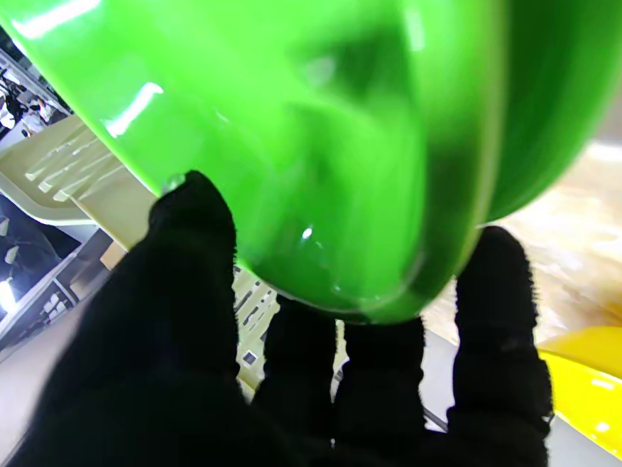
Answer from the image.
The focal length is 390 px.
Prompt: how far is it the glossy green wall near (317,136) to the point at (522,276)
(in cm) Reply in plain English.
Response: About 7.6cm apart.

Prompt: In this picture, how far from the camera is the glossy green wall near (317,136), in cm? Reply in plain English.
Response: It's roughly 13.3cm from the lens.

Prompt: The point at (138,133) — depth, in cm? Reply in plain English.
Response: Depth: 15.2cm.

